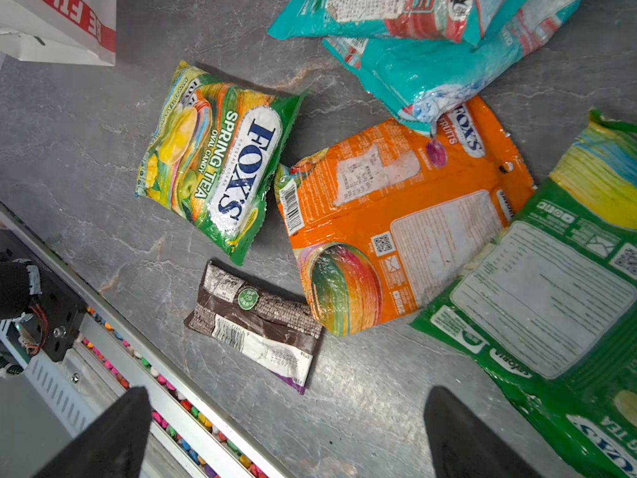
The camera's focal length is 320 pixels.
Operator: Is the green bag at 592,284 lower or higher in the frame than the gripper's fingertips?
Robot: higher
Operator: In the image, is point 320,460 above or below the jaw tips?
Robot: below
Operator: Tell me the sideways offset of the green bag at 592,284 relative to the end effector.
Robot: 0.149 m right
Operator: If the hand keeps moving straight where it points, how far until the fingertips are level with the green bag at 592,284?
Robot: 0.061 m
